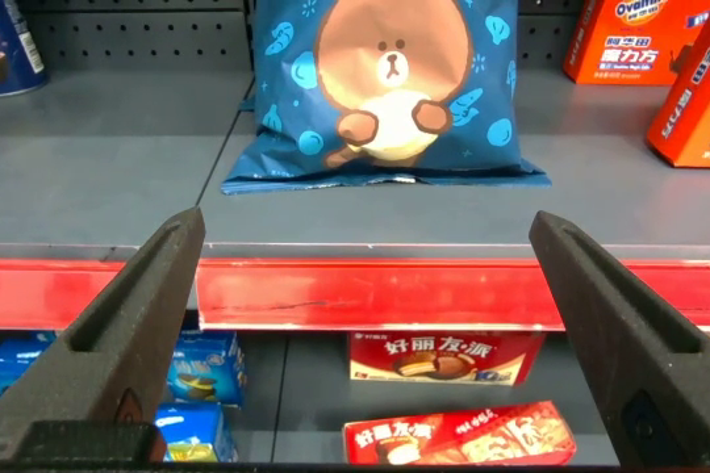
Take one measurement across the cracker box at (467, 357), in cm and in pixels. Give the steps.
Physical size ≈ 24.5 cm
Edge pixels: (349, 354), (533, 359)
Apparent size = √((533 − 349)² + (359 − 354)²) = 184 px
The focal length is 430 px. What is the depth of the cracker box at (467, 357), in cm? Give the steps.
Distance from the camera = focal length × physical size ÷ apparent size = 430 × 24.5 ÷ 184 = 57.3 cm
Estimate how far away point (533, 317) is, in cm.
23.4
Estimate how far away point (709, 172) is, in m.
0.291
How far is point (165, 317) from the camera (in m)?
0.094
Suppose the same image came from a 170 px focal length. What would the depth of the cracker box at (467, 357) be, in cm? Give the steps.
Distance from the camera = focal length × physical size ÷ apparent size = 170 × 24.5 ÷ 184 = 22.6 cm
